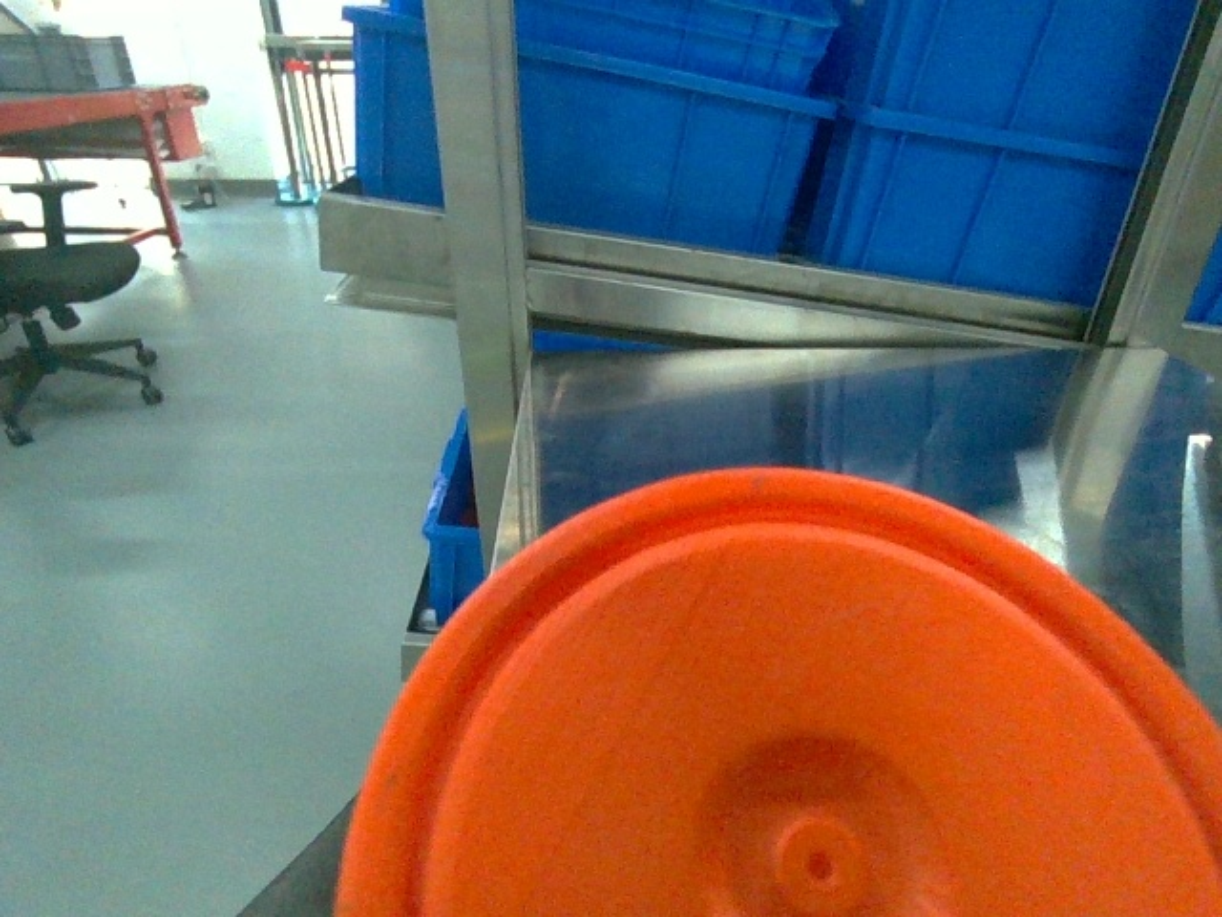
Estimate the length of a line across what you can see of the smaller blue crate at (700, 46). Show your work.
Real span ≈ 24.9 cm
Opposite edges: (564, 46), (825, 46)
Span in the image = 825 - 564 = 261 px
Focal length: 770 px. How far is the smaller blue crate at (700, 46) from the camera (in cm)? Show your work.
Distance from the camera = focal length · real span / span in the image = 770 · 24.9 / 261 = 73.5 cm
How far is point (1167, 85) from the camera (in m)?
0.691
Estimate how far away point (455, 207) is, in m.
0.645
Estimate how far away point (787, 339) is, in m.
0.743
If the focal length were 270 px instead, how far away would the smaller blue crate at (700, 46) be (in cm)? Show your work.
Distance from the camera = focal length · real span / span in the image = 270 · 24.9 / 261 = 25.8 cm
